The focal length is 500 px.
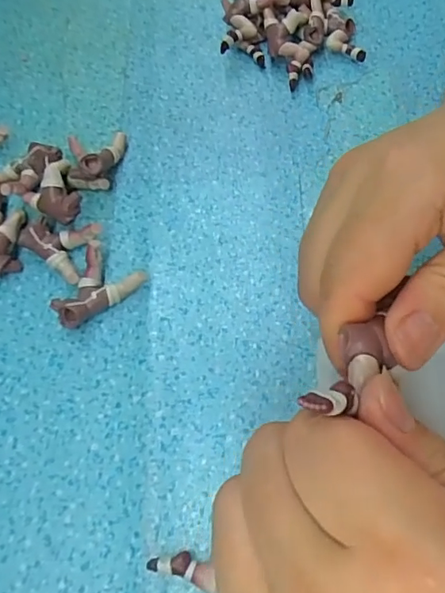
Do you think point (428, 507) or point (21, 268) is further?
point (21, 268)

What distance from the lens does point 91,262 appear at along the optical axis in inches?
9.64

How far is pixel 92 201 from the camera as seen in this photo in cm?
27.1

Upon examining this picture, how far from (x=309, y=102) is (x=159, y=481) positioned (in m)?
0.208

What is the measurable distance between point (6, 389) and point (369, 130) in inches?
8.43

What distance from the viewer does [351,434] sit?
118 mm

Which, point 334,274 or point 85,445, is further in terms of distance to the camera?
point 85,445

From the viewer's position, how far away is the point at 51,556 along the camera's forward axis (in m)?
0.212

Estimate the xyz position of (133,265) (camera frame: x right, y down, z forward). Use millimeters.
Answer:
(-38, -18, 254)

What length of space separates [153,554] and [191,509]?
1.8cm

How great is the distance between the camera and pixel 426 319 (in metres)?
0.135

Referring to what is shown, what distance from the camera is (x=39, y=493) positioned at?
0.221 m

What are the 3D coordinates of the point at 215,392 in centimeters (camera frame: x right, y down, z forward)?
(0.1, 3.8, 22.5)

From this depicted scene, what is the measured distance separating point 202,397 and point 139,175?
4.81 inches

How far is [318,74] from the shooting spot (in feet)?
0.945

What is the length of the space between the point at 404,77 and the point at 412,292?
20.4 cm

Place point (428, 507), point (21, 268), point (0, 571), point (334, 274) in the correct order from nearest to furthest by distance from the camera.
point (428, 507)
point (334, 274)
point (0, 571)
point (21, 268)

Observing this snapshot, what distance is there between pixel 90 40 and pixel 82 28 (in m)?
0.015

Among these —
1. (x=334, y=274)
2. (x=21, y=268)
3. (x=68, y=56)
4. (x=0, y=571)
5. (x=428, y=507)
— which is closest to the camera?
(x=428, y=507)

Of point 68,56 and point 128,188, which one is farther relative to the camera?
point 68,56

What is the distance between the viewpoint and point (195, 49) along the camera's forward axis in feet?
1.016

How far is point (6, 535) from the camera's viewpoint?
0.217 metres

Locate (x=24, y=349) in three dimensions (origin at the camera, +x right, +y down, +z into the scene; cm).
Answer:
(-7.9, 1.9, 24.5)
